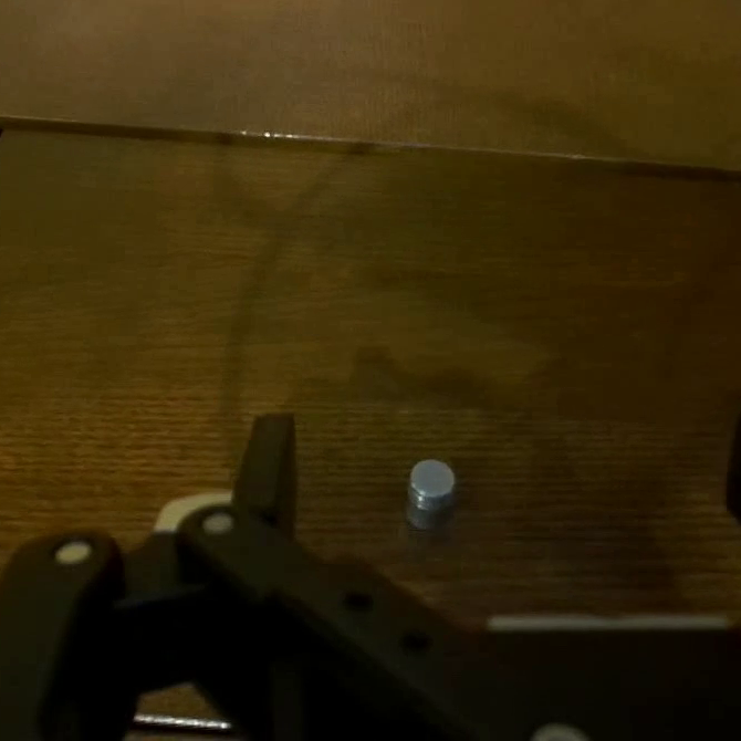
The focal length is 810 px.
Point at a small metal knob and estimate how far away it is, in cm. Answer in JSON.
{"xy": [430, 477], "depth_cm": 20.7}
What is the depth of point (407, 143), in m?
0.332
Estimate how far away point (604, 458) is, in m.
0.231
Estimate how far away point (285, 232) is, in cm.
29.1
